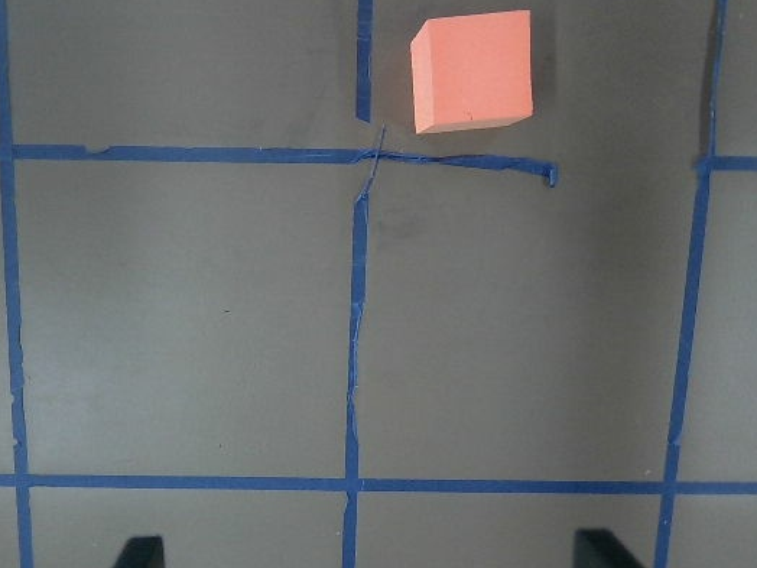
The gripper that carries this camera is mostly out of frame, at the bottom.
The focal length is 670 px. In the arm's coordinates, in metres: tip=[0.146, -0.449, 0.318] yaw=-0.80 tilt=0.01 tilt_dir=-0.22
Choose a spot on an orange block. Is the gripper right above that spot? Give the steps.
Orange block: pixel (471, 59)
Going straight down, the gripper lands at: (330, 344)
Gap right in the image ≈ 0.084 m
Gap up in the image ≈ 0.179 m
Image right, in the arm's axes = (cos(yaw), sin(yaw)) = (cos(-0.80), sin(-0.80)) = (0.697, -0.717)
Image up, in the arm's axes = (-sin(yaw), cos(yaw)) = (0.717, 0.697)
Move = gap right * image right + gap up * image up = 0.084 * (0.697, -0.717) + 0.179 * (0.717, 0.697) = (0.187, 0.065) m
Target = tip + move = (0.146, -0.449) + (0.187, 0.065) = (0.333, -0.384) m
Distance to move = sqrt(0.187^2 + 0.065^2) = 0.198 m
Lined up (within 0.02 m)? 0.198 >= 0.02, so no
